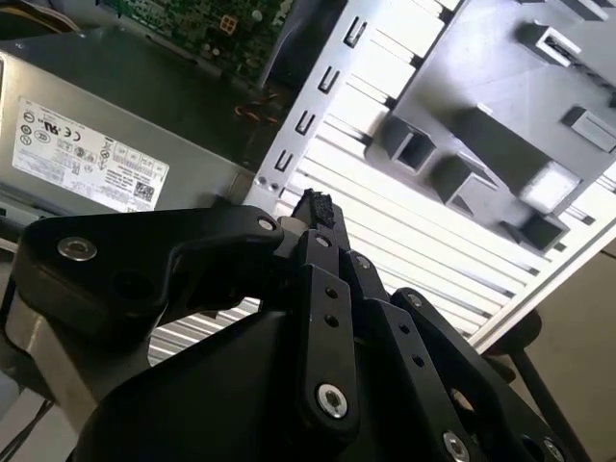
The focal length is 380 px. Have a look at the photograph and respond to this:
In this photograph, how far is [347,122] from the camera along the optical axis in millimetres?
352

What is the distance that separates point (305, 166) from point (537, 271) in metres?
0.30

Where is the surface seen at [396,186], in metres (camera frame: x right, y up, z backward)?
(0.090, 0.045, -0.386)

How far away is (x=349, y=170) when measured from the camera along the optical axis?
1.236ft

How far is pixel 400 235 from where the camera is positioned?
41.7cm

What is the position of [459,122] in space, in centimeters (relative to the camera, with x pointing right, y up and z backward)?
(13.9, 9.8, -34.6)

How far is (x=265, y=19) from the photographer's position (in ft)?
0.97

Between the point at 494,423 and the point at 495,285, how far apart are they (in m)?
0.42

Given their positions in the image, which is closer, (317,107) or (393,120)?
(317,107)

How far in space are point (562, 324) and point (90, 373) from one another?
1968 millimetres

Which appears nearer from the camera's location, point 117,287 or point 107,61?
point 117,287

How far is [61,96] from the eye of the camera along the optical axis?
0.19m

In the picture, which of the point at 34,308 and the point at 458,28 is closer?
the point at 34,308

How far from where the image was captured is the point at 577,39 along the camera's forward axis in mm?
307

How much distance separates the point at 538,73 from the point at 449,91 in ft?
0.24

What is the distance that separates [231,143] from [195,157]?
28 millimetres

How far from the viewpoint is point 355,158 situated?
37.0 centimetres

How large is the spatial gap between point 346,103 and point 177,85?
150 millimetres

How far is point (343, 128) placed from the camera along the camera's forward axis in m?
0.35

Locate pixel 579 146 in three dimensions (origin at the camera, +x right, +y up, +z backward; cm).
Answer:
(25.7, 7.8, -35.4)

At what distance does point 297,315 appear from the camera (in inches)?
3.33

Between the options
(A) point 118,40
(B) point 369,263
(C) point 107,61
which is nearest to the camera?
(B) point 369,263

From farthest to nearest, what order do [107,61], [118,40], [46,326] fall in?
[118,40] → [107,61] → [46,326]
